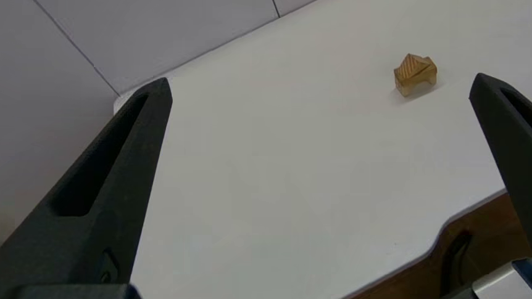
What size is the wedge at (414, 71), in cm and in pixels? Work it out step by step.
True size ≈ 6.7 cm
Edges: (395, 81), (434, 63)
Size in pixels = sqrt((434 - 395)^2 + (81 - 63)^2) = 43 px
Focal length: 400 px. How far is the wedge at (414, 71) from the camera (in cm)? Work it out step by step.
Distance = focal length * true size / size in pixels = 400 * 6.7 / 43 = 62.3 cm
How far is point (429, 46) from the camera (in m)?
0.723
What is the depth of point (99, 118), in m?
0.910
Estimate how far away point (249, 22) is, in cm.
89.2
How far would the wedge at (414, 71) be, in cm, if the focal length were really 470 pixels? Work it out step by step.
Distance = focal length * true size / size in pixels = 470 * 6.7 / 43 = 73.2 cm
